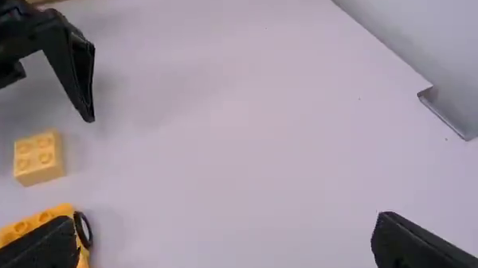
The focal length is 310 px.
| the dark-edged wheel at pixel 84,231 distance (gripper tips) | 16.3 centimetres |
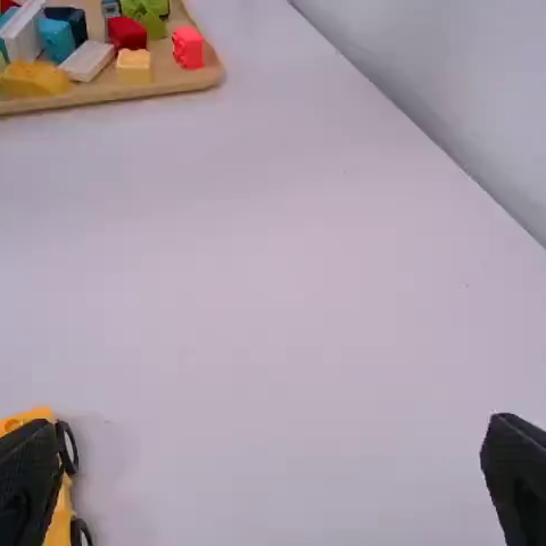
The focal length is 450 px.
| the dark-edged wheel at pixel 67,444 distance (gripper tips) | 16.6 centimetres |
